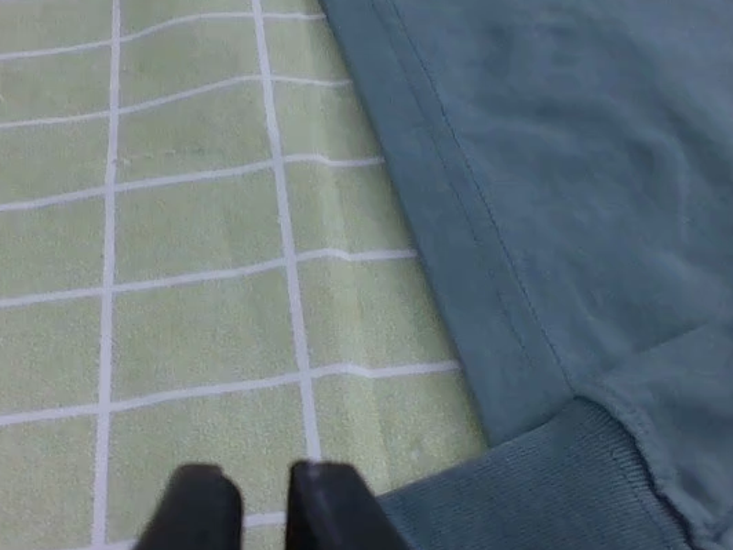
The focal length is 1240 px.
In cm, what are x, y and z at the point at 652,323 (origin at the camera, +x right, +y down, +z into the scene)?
(6.4, 1.1, 28.9)

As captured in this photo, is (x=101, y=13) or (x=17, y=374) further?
(x=101, y=13)

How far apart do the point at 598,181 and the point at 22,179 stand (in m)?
0.154

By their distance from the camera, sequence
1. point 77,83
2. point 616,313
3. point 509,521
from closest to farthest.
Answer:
point 509,521 → point 616,313 → point 77,83

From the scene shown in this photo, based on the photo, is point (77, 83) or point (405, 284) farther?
point (77, 83)

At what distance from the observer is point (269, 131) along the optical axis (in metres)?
0.345

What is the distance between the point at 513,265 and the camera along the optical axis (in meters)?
0.304

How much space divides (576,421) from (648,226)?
0.071 meters

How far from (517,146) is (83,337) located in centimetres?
12.6

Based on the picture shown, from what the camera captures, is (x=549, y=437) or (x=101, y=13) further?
(x=101, y=13)

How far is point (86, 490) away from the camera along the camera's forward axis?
0.259 m

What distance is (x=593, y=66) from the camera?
36.3cm

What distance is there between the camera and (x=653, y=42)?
370 millimetres

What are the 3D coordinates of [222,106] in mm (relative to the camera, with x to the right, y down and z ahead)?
(-41, -49, 355)

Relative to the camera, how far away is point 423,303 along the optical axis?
29.7cm

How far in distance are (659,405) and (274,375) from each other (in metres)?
0.082

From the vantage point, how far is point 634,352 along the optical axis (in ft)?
0.926

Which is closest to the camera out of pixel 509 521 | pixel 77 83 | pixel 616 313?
pixel 509 521

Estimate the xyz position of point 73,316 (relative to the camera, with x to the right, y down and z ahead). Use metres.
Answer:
(-0.071, 0.010, 0.297)

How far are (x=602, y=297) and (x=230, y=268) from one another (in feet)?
0.291

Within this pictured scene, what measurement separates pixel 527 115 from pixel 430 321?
0.082 meters

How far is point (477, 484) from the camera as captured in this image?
252mm

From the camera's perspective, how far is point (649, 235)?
12.21 inches
